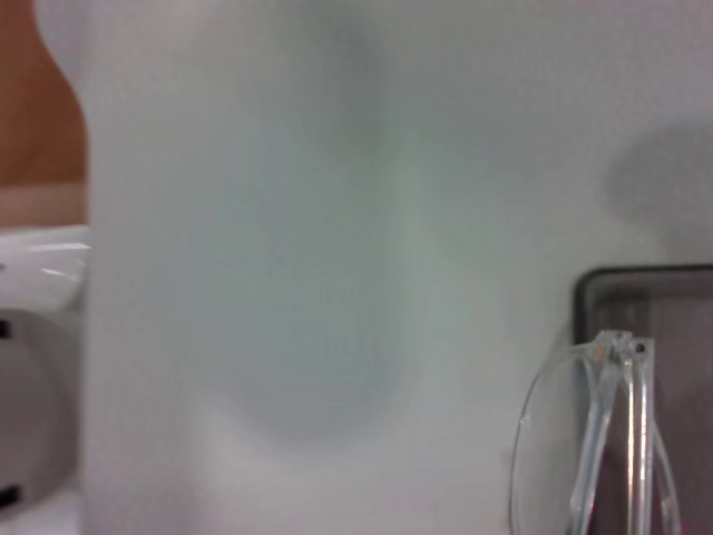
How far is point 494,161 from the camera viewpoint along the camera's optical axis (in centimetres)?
26.2

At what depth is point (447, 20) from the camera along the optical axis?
0.878 ft

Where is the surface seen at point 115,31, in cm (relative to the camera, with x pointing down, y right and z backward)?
(-9.5, -10.0, -27.3)

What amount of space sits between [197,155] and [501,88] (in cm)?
12.2

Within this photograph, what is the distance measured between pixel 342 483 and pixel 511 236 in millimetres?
113

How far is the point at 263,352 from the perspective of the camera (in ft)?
0.853

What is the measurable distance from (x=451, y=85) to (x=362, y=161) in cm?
4.6

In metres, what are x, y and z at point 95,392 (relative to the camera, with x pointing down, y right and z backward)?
(0.048, -0.103, -0.262)

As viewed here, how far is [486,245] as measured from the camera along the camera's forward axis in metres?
0.259

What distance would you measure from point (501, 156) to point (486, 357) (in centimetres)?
7.7

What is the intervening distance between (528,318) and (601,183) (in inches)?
2.30

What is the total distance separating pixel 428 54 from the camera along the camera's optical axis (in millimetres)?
267

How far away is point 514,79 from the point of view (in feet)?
0.866

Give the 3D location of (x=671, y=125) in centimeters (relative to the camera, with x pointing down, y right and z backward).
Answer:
(-5.5, 11.7, -25.9)

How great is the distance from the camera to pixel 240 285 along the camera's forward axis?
0.861 feet

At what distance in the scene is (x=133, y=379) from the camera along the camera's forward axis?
26.2cm

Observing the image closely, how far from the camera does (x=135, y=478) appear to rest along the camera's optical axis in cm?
25.8

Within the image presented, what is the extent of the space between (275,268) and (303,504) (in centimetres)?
9.0
